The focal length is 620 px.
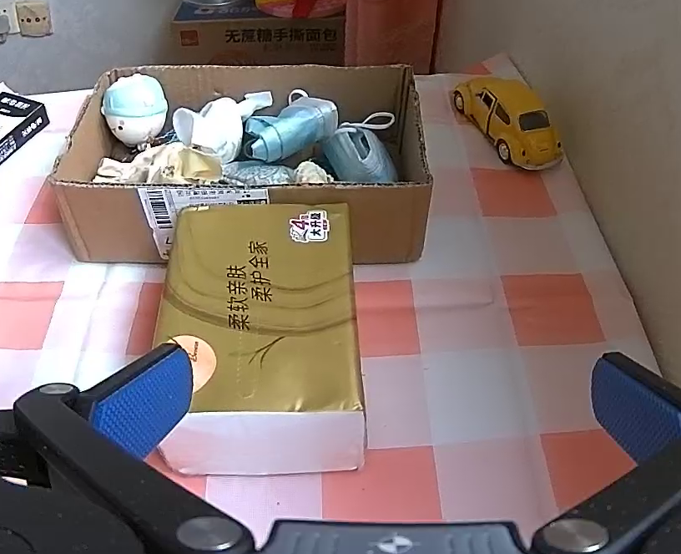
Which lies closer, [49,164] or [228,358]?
[228,358]

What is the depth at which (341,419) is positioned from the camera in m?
0.257

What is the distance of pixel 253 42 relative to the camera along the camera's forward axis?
108.9 cm

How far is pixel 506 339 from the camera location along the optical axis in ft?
1.142

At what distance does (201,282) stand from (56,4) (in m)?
1.265

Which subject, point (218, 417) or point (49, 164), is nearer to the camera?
point (218, 417)

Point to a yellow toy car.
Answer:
(511, 120)

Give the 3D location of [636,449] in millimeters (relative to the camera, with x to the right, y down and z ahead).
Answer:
(57, 35, 110)

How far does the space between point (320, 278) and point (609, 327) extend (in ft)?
0.591

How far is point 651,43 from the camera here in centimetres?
32.6

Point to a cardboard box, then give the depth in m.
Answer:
(381, 225), 0.363 m

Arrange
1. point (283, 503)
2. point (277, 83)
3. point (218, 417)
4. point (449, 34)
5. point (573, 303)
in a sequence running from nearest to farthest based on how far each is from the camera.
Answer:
point (218, 417), point (283, 503), point (573, 303), point (277, 83), point (449, 34)

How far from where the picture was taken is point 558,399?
0.318 metres

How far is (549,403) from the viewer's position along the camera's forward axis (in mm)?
317

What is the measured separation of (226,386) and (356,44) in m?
0.801

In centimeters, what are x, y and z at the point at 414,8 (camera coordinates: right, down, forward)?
(11.0, -41.1, 89.2)

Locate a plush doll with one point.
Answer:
(132, 114)

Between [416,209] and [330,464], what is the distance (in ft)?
0.503

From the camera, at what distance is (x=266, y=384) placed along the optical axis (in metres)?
0.261

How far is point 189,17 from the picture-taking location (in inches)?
42.09

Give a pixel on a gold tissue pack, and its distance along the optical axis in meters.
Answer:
[264,306], 0.289 meters
